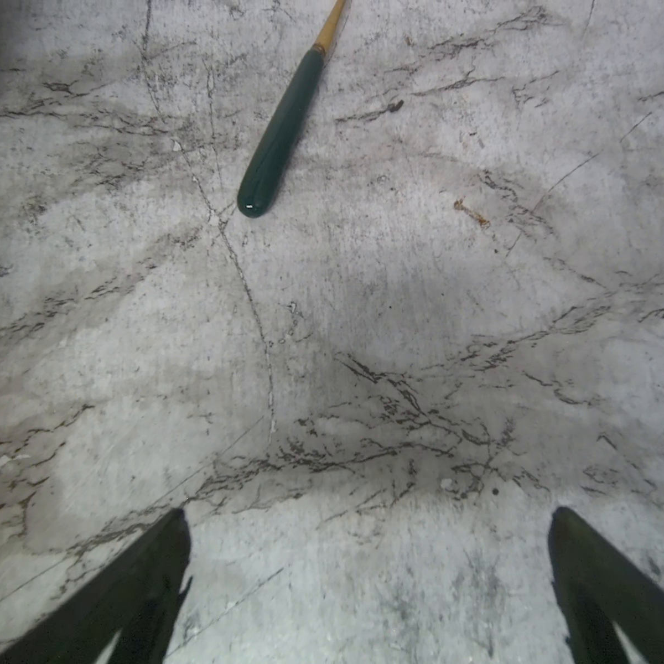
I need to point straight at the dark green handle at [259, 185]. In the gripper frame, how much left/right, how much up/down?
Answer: 2.0 in to the left, 2.5 in up.
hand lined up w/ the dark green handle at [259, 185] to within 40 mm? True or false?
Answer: false
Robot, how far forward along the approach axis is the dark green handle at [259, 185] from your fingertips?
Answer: About 4.4 in.
